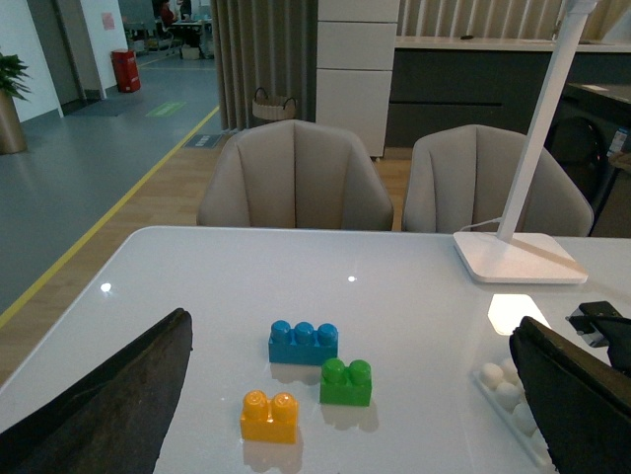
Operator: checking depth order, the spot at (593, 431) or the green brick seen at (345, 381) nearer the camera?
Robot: spot at (593, 431)
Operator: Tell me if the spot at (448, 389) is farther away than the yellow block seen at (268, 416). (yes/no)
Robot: yes
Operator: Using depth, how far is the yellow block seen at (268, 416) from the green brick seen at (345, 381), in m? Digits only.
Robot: 0.101
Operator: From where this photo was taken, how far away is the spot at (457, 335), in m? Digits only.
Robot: 0.605
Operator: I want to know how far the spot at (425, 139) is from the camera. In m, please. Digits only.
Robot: 0.987
